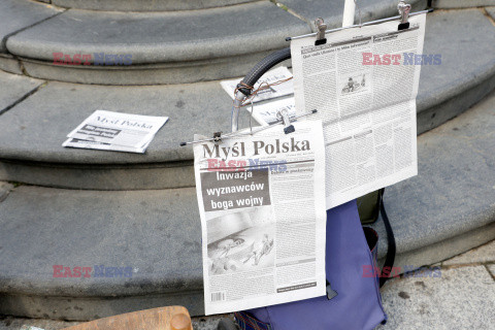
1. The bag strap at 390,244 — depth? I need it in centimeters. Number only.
190.4
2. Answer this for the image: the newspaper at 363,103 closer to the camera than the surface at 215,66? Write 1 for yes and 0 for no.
1
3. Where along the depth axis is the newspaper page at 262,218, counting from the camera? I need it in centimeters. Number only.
153.6
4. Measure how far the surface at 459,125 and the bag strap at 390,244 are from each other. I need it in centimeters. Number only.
67.9
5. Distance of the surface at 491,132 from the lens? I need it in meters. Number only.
2.319
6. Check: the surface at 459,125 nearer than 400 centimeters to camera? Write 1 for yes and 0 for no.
1
